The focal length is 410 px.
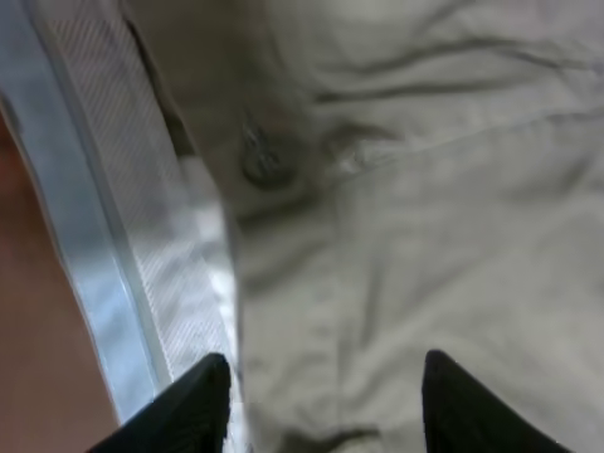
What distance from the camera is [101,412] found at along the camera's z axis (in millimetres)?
137

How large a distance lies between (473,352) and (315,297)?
0.083 m

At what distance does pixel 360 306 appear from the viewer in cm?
16.1

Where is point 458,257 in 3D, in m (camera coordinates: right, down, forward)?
(0.067, 0.013, 0.172)

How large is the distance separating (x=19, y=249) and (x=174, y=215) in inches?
1.77

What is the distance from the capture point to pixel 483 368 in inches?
7.25

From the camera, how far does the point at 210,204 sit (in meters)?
0.137

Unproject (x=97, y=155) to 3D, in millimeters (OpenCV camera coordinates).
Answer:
(-61, -21, 125)

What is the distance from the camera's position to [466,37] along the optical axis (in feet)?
0.525

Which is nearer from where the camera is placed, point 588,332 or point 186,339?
point 186,339

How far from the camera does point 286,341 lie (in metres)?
0.153

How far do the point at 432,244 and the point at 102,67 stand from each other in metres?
0.133

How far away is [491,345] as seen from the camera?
0.184m

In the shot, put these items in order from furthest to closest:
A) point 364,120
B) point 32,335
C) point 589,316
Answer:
point 589,316 > point 364,120 > point 32,335

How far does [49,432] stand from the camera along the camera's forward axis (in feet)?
0.439

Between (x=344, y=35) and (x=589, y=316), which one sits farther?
(x=589, y=316)

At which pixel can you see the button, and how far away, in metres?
(268, 160), 0.142 metres

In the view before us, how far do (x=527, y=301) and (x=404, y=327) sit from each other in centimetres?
6.6
